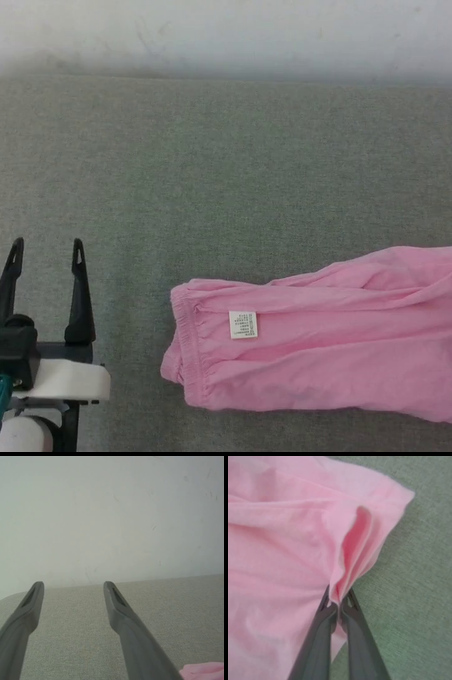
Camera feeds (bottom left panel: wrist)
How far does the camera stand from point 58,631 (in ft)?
0.873

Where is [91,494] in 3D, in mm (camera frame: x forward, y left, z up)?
(461, 63, 222)

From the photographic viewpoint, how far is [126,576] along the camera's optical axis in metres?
0.596

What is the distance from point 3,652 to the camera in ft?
0.171

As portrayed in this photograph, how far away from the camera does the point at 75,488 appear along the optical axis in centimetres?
44.7

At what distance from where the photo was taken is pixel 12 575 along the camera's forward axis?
0.537m

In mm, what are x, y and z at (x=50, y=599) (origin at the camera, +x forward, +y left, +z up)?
(377, 159, -84)

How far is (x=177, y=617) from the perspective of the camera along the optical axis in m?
0.295

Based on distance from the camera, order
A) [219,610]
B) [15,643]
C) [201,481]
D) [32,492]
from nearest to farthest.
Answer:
[15,643] < [219,610] < [32,492] < [201,481]

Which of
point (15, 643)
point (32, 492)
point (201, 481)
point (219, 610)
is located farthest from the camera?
point (201, 481)

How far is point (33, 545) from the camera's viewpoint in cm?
49.8

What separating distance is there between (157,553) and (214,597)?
0.821 ft

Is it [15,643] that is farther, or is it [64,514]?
[64,514]

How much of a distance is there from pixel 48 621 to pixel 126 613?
271 mm

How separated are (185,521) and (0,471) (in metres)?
0.583

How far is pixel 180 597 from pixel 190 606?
0.114 feet

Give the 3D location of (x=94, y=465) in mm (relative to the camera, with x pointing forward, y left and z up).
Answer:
(431, 48, 288)

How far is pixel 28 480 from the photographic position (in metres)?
0.415

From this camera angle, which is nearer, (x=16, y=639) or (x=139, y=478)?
(x=16, y=639)

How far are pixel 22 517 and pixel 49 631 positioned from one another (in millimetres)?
384

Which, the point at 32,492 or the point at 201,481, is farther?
the point at 201,481

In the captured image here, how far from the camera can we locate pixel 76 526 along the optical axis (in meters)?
0.495

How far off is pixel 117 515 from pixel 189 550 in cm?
27.8
